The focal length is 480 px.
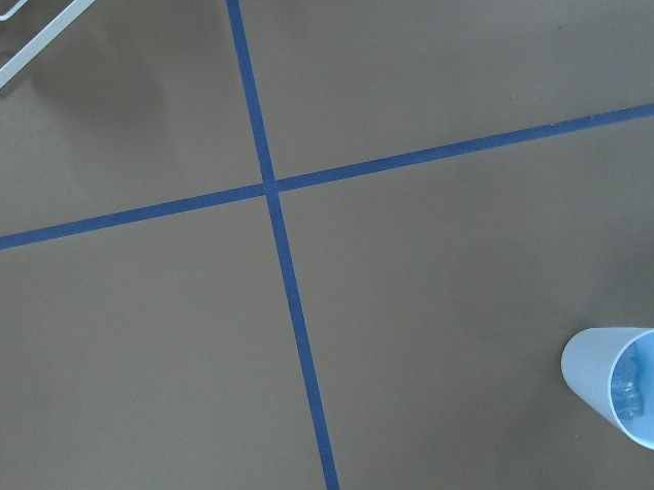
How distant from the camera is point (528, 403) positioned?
382 millimetres

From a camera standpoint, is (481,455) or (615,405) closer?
(615,405)

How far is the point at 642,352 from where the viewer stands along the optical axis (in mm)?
353

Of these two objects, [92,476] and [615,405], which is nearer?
[615,405]

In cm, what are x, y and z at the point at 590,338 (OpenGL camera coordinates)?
(19.6, -7.0, -35.4)

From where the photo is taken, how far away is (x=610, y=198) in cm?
38.8

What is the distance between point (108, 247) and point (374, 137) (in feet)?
0.754

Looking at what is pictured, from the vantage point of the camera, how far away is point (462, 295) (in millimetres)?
384

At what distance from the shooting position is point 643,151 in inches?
15.35

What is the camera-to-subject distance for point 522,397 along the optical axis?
38.2 cm

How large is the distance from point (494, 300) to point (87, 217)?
33.2cm

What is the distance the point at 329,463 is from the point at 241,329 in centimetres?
12.7

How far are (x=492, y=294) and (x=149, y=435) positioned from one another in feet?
0.968

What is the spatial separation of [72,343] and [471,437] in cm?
32.6

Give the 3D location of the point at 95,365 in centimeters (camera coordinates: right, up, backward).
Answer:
(-18.3, -9.6, -37.9)

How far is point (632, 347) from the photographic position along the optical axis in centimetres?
35.7

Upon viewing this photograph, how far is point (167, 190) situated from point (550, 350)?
13.06 inches

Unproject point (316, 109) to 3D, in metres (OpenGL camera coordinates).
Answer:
(-0.009, 0.109, -0.388)

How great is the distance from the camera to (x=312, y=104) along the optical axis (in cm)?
38.8

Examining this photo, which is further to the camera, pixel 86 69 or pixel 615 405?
pixel 86 69

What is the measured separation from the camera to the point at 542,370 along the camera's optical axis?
38.3 cm
